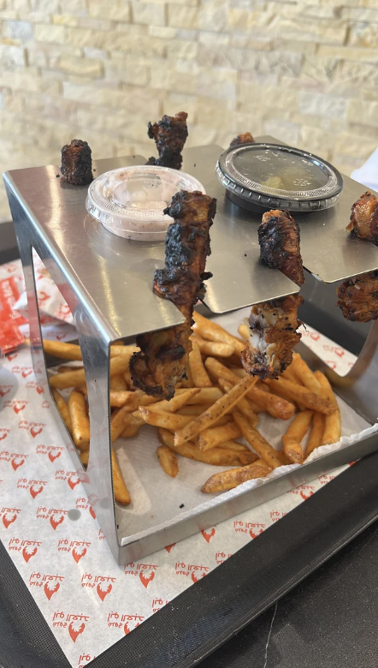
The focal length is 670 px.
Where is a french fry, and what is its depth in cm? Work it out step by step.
Location: (199, 456)
Endpoints: (159, 439), (240, 463)
Span in pixels = √((240 - 159)² + (463 - 439)²) = 84 px
Actual span ≈ 5.7 cm
Distance = focal length × actual span / span in pixels = 670 × 5.7 / 84 = 45.5 cm
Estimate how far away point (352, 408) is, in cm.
51.3
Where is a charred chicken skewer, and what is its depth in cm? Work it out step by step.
Location: (178, 290)
Endpoints: (154, 395), (198, 193)
Span in pixels = √((198 - 154)² + (395 - 193)²) = 207 px
Actual span ≈ 10.7 cm
Distance = focal length × actual span / span in pixels = 670 × 10.7 / 207 = 34.6 cm
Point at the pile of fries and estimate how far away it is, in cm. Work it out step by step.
Location: (205, 410)
Endpoints: (54, 397), (339, 420)
Span in pixels = √((339 - 54)² + (420 - 397)²) = 286 px
Actual span ≈ 19.8 cm
Distance = focal length × actual span / span in pixels = 670 × 19.8 / 286 = 46.4 cm
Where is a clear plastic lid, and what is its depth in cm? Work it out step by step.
Location: (137, 199)
Endpoints: (87, 211), (202, 185)
Span in pixels = √((202 - 87)² + (211 - 185)²) = 118 px
Actual span ≈ 7.0 cm
Distance = focal length × actual span / span in pixels = 670 × 7.0 / 118 = 39.7 cm
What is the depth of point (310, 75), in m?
0.68
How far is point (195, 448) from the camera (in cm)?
44.7
